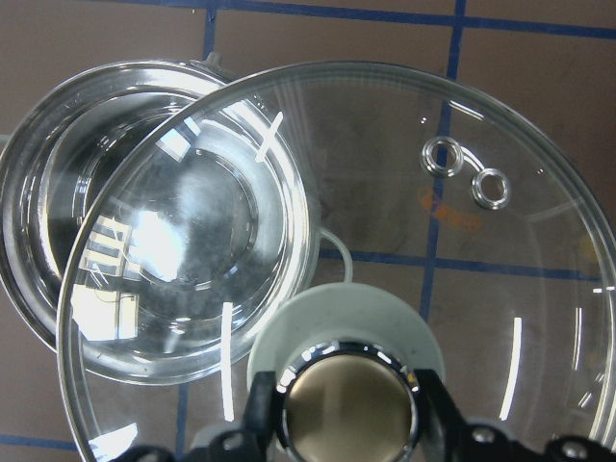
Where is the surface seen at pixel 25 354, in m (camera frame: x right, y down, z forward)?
(-0.310, 0.136, 0.476)

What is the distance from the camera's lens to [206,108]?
0.193 meters

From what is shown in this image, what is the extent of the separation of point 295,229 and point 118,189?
14.6 centimetres

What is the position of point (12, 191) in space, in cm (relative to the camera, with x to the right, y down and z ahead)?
(-22.6, -2.8, 33.3)

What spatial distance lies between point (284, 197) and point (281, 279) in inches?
2.40

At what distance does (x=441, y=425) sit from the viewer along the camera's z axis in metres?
0.123

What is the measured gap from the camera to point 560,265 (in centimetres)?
39.3

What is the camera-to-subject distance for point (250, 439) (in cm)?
11.1

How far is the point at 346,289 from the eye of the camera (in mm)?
160

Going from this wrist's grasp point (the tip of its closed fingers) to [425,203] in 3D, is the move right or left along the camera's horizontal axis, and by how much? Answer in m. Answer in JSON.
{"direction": "right", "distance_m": 0.089}

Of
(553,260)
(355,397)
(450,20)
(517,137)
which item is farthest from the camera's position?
(450,20)

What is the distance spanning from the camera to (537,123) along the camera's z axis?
43.9cm

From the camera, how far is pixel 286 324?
157 mm

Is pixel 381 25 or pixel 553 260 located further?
pixel 381 25

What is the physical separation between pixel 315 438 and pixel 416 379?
0.038 meters

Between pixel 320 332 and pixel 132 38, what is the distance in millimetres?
411

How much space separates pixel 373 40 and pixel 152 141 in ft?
1.023

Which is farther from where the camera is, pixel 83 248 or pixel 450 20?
pixel 450 20

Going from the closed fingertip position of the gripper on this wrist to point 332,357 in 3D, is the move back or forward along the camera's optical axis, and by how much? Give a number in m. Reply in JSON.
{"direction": "back", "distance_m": 0.023}

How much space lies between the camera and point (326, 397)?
13.5 centimetres

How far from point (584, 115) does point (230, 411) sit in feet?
1.384

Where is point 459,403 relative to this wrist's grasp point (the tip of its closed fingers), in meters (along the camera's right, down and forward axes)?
(0.127, 0.107, 0.262)

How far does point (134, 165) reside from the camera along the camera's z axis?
19.5cm

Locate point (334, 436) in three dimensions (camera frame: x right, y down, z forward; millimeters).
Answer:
(6, 62, 133)

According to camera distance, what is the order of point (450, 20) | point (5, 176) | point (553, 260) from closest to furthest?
point (5, 176)
point (553, 260)
point (450, 20)

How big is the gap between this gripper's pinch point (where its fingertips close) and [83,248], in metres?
0.127

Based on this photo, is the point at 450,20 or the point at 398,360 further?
the point at 450,20
